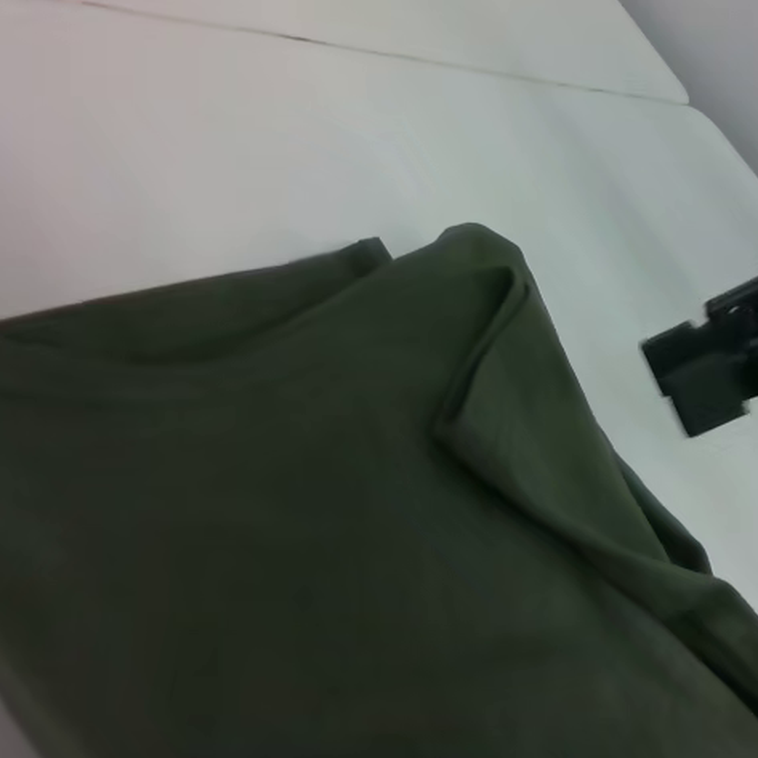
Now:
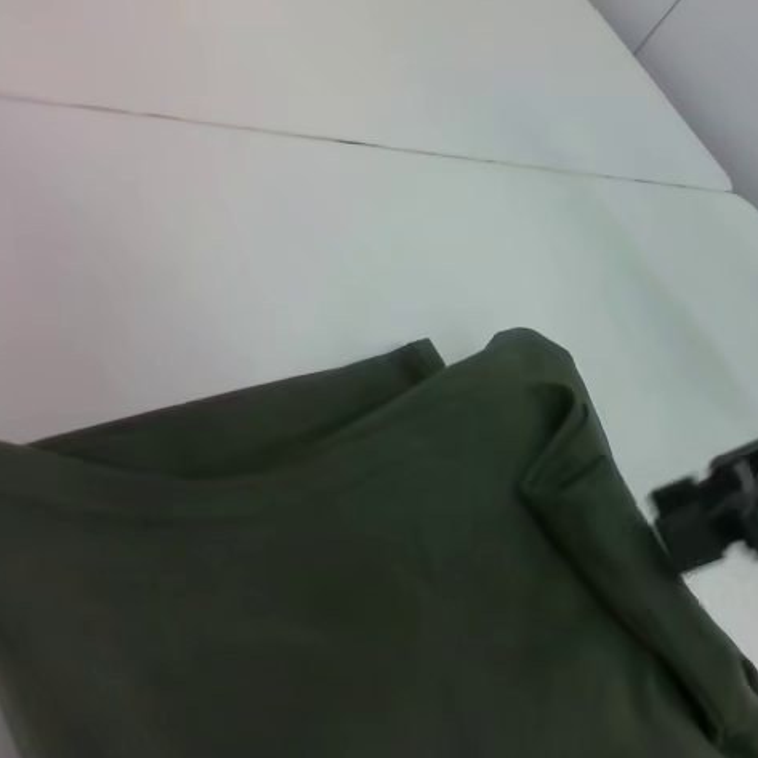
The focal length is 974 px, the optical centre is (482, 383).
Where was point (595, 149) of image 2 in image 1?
[550, 56]
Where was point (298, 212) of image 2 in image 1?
[241, 107]
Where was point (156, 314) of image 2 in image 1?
[93, 204]
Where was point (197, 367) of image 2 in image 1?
[138, 258]
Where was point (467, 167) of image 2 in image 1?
[417, 69]
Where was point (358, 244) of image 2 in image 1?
[304, 142]
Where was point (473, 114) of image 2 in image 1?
[424, 16]
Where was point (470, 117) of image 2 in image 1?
[421, 19]
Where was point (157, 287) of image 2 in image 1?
[94, 177]
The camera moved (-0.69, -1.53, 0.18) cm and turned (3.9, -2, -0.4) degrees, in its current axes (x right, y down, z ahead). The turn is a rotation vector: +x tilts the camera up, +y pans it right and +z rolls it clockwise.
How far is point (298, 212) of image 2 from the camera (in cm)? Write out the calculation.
In image 1: (241, 107)
Lens distortion: small
Corrected for the turn = (241, 107) rotated by (-3.9, 2, 0.4) degrees = (282, 178)
Parallax in y = 178 − 212 = -34 px
Pixels from centre = 178 − 383 = -205 px
Depth = (focal length × move down − pixels from centre × move ahead) ÷ parallax = (974 × (-1.53) − (-205) × 0.18) ÷ (-34) = (-1490.22 − (-36.9)) ÷ (-34) = -1453.32 ÷ (-34) = 42.7 cm
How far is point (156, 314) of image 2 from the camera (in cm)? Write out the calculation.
In image 1: (93, 204)
Lens distortion: small
Corrected for the turn = (93, 204) rotated by (-3.9, 2, 0.4) degrees = (137, 271)
Parallax in y = 271 − 314 = -43 px
Pixels from centre = 271 − 383 = -112 px
Depth = (focal length × move down − pixels from centre × move ahead) ÷ parallax = (974 × (-1.53) − (-112) × 0.18) ÷ (-43) = (-1490.22 − (-20.16)) ÷ (-43) = -1470.06 ÷ (-43) = 34.2 cm
